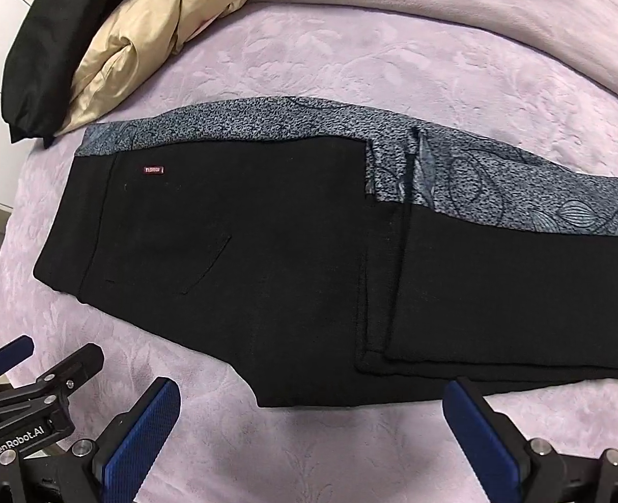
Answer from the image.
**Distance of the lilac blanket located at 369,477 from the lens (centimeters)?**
16.8cm.

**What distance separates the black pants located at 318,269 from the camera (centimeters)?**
Its depth is about 19.7cm.

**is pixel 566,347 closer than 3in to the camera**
no

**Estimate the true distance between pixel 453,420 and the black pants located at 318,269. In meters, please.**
Around 0.123m, point to point.

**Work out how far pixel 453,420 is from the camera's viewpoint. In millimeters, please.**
Somewhere near 95mm.

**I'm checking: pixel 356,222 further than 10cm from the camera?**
yes

